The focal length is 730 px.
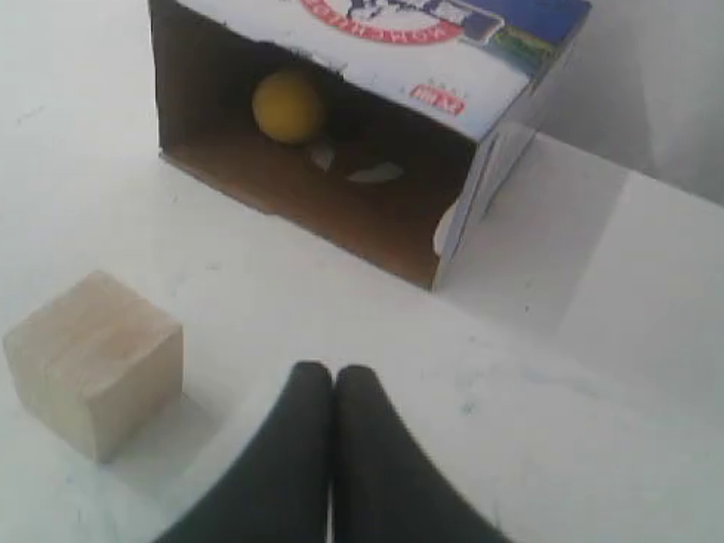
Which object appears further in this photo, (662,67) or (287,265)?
(662,67)

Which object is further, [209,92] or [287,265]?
[209,92]

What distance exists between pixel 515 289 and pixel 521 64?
154 mm

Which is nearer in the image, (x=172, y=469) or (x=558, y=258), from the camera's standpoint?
(x=172, y=469)

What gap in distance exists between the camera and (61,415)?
371 millimetres

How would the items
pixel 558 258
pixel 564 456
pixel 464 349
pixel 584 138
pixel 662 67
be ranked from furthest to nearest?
1. pixel 584 138
2. pixel 662 67
3. pixel 558 258
4. pixel 464 349
5. pixel 564 456

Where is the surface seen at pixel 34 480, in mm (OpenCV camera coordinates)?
(-164, 104, 372)

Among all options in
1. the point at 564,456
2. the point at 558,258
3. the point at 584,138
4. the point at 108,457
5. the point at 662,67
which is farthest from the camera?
the point at 584,138

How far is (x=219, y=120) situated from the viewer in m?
0.583

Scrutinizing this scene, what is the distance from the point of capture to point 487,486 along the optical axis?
0.412m

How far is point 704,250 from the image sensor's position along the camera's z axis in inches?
22.73

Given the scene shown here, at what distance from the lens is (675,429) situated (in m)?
0.459

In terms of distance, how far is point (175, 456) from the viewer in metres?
0.393

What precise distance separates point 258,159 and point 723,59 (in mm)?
391

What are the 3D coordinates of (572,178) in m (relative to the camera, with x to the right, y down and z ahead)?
(0.175, -0.078, 0.615)

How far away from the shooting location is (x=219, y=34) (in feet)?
1.710

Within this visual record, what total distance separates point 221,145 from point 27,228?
6.17 inches

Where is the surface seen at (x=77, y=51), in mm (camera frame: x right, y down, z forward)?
(-251, -195, 627)

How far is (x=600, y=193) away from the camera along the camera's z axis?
607 mm

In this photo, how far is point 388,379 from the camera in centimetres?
44.8

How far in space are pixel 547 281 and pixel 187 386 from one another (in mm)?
261

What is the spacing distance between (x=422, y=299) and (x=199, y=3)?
241 millimetres

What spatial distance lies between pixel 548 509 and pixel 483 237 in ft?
0.676
